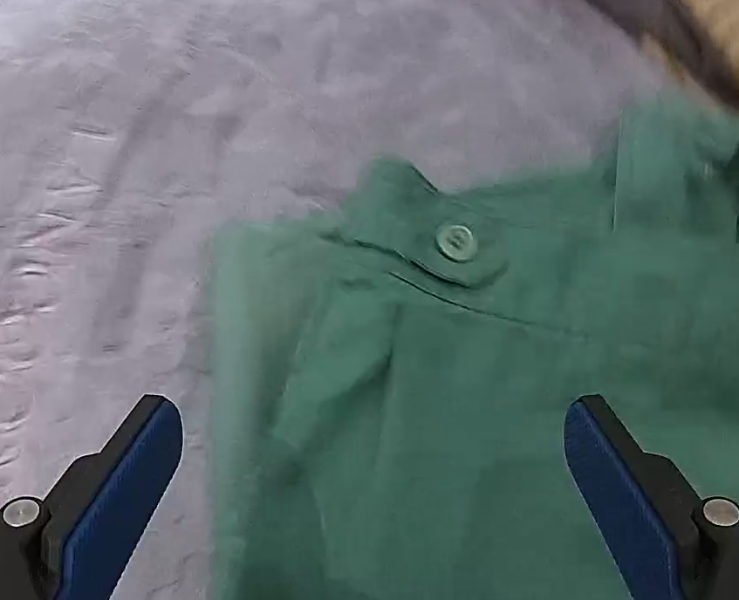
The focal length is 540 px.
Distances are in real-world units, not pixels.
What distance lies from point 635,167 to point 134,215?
0.792 ft

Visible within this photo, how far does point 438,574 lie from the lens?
17.3cm

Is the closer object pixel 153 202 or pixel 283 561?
pixel 283 561

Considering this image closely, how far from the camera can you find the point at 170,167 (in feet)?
0.725

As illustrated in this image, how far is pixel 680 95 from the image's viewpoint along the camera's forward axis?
0.311 m

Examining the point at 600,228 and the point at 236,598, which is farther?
the point at 600,228

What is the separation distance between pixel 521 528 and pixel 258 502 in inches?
3.77

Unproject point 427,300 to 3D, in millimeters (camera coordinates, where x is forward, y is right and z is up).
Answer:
(215, 23, 0)

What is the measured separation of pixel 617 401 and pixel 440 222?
108mm

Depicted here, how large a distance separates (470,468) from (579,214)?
13.3 cm

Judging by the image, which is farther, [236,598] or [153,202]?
[153,202]

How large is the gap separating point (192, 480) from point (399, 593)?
81 mm

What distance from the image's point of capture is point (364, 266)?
217mm

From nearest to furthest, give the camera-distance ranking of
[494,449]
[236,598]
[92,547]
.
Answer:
[92,547]
[236,598]
[494,449]

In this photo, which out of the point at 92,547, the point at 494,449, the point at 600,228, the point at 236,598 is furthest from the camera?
the point at 600,228

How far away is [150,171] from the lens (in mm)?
218

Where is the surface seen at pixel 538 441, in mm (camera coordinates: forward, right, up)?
(198, 65, -56)

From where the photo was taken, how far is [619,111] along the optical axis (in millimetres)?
287

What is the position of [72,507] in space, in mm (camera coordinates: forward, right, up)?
(74, -48, -35)

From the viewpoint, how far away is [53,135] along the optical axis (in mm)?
212

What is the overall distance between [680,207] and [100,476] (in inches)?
11.10

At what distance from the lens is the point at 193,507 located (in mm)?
169

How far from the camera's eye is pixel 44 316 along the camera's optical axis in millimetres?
185
